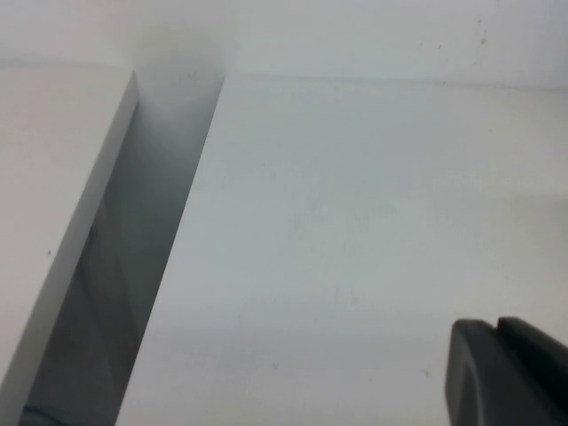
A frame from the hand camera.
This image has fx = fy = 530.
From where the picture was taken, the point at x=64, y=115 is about 0.47 m away.
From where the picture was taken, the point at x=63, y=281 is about 0.36 m away.
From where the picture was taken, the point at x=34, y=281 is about 0.33 m away.
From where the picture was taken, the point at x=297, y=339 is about 0.31 m away.
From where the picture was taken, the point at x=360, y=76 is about 0.55 m away.
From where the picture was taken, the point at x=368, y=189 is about 0.42 m away.
